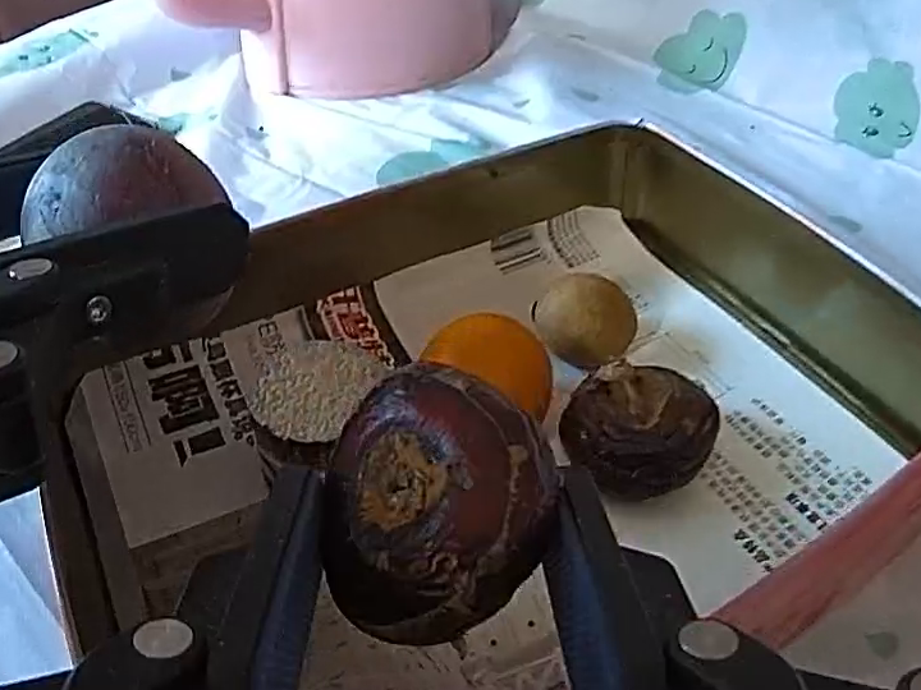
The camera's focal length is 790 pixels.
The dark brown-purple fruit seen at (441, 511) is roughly 3.2cm across.
